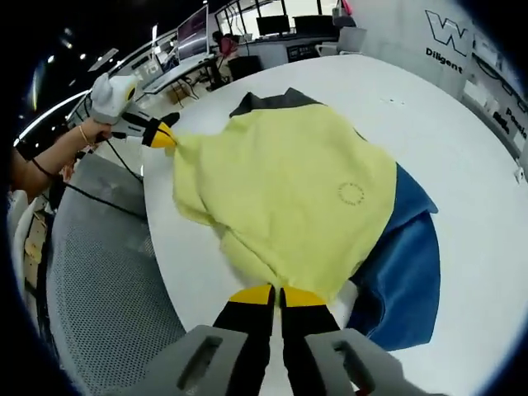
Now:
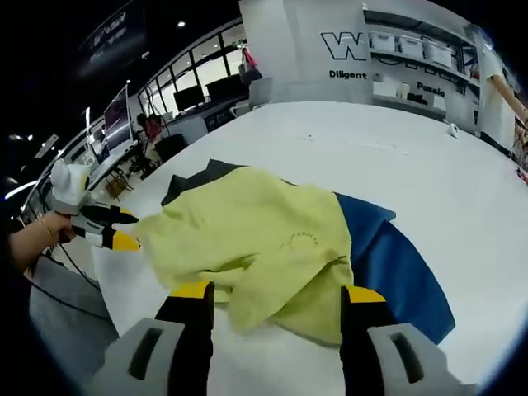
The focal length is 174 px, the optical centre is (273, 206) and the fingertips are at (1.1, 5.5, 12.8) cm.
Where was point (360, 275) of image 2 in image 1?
[386, 244]
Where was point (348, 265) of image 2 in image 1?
[380, 231]
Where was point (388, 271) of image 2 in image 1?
[405, 257]
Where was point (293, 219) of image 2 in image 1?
[351, 169]
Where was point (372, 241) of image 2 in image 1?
[409, 221]
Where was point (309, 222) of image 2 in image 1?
[365, 177]
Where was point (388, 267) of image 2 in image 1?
[407, 253]
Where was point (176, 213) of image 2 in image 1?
[241, 126]
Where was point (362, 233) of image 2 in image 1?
[404, 210]
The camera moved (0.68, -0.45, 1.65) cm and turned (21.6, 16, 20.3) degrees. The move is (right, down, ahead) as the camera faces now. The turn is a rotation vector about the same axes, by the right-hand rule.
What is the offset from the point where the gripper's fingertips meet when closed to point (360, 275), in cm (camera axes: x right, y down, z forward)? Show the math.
Match in image 1: (386, 244)
Lens distortion: too large to triangulate
Depth by eye ≈ 14.0 cm
Right of the camera ≈ 8.2 cm
Down from the camera ≈ 6.5 cm
From the fingertips = (right, down, depth) − fingertips = (8.2, 6.5, 14.0) − (1.1, 5.5, 12.8) = (7.1, 1.0, 1.2) cm
Between the fingers? no
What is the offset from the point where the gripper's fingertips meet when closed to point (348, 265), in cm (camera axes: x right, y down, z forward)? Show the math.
Match in image 1: (380, 231)
Lens distortion: too large to triangulate
Depth by eye ≈ 13.5 cm
Right of the camera ≈ 6.5 cm
Down from the camera ≈ 5.1 cm
From the fingertips = (right, down, depth) − fingertips = (6.5, 5.1, 13.5) − (1.1, 5.5, 12.8) = (5.4, -0.4, 0.7) cm
Between the fingers? no
